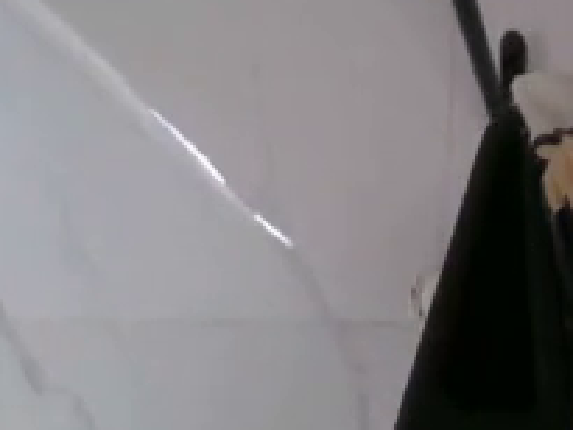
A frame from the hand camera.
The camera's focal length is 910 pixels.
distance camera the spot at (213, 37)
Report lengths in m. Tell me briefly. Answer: Estimated at 1.48 m.
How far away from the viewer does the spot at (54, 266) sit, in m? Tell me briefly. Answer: Looks like 1.42 m.
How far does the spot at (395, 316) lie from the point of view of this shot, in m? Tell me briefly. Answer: Estimated at 1.23 m.
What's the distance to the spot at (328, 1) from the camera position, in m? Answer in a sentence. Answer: That's 1.44 m.
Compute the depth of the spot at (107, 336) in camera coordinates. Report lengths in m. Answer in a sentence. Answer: I'd say 1.36 m.
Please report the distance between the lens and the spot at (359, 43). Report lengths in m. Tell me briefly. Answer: Looks like 1.40 m.
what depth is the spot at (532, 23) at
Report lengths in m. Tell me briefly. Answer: Somewhere near 1.32 m.
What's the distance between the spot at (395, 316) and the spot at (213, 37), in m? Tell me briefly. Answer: 0.55 m or so.
